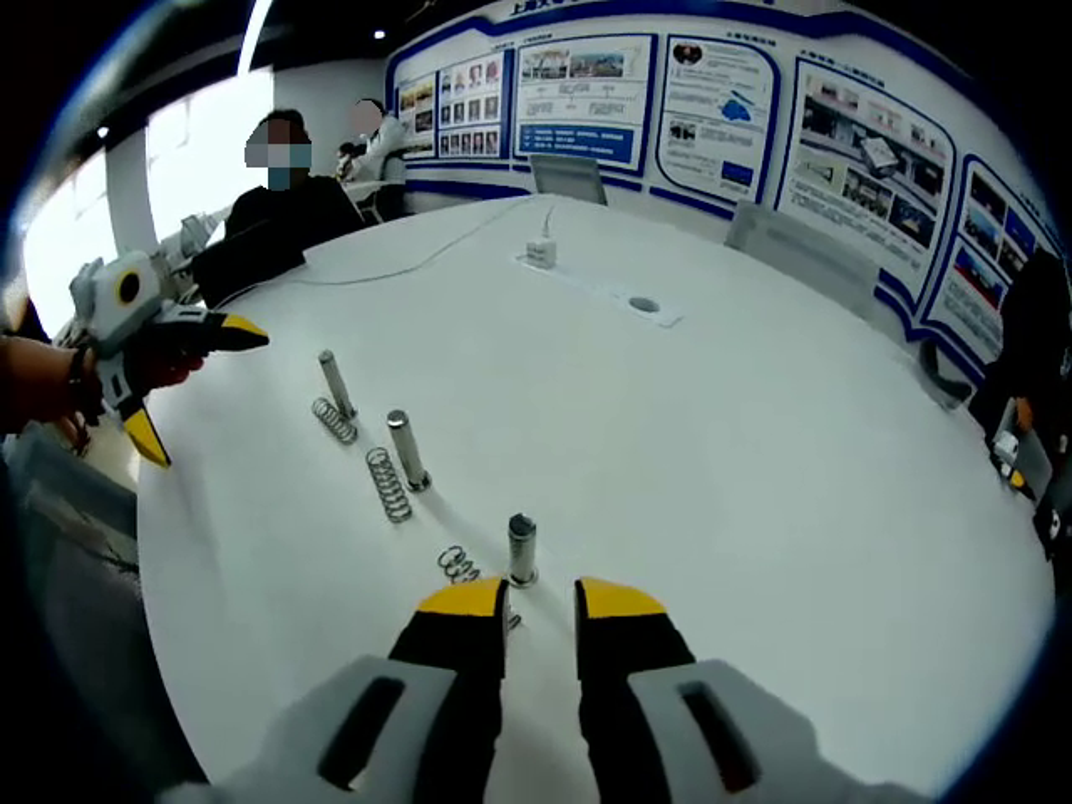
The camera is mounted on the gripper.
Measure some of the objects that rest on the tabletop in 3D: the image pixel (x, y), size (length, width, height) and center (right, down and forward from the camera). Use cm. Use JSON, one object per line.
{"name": "metal pin", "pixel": [521, 531], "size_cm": [1.2, 0.9, 5.9], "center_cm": [-0.6, 7.0, 14.7]}
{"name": "metal pin", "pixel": [397, 422], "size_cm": [1.3, 1.0, 5.7], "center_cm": [-7.1, 3.0, 18.8]}

